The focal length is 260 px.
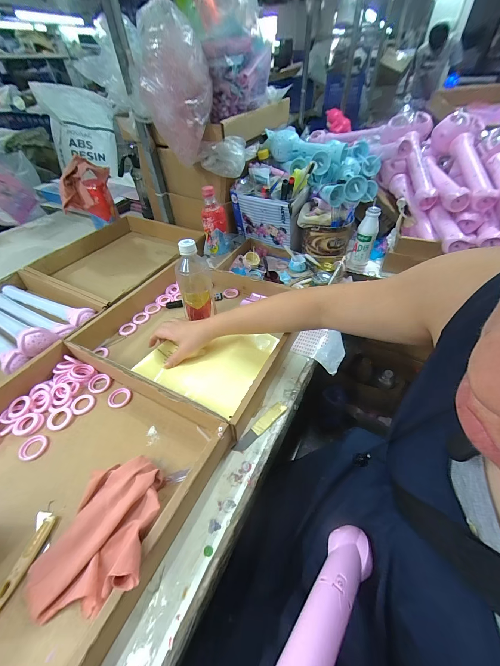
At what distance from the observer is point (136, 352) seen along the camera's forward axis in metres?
0.532

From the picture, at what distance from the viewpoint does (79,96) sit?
4.516 feet

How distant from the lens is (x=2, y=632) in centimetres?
26.5

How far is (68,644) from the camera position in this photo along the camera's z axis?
0.844ft

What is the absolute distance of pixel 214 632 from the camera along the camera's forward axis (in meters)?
0.358

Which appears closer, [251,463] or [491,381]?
[491,381]

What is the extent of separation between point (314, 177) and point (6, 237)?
3.446ft

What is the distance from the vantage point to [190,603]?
27.9cm

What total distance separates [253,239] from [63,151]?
1448 mm

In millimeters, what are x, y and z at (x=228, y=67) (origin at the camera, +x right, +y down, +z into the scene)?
(-48, -590, 582)

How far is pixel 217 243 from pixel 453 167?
0.701 m

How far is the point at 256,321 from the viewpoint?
0.453m

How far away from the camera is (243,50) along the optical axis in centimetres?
56.4

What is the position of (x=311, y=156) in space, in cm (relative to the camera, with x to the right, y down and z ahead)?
(15.7, -44.8, 66.7)

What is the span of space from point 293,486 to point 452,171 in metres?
0.926

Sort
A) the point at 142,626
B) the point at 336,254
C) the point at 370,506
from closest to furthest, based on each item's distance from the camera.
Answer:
the point at 142,626
the point at 370,506
the point at 336,254

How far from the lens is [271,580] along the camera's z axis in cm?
40.7

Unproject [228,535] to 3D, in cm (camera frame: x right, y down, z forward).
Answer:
(-2.6, 24.8, 32.1)

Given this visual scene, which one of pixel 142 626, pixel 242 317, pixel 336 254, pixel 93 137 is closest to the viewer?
pixel 142 626

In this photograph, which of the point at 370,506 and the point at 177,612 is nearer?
the point at 177,612

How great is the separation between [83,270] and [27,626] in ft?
2.375

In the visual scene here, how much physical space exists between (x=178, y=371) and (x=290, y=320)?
9.12 inches

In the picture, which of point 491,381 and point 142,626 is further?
point 142,626
